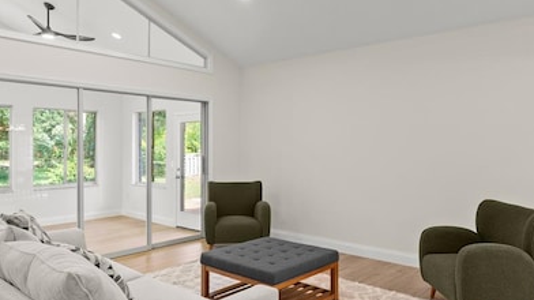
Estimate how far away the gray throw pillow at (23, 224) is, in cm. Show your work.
Opposite edges: (0, 214), (52, 242)
Real size ≈ 34.3 cm
Size in pixels = √((52 − 0)² + (242 − 214)²) = 59 px
Focal length ≈ 420 px
Distance = focal length × real size ÷ size in pixels = 420 × 34.3 ÷ 59 = 244.2 cm
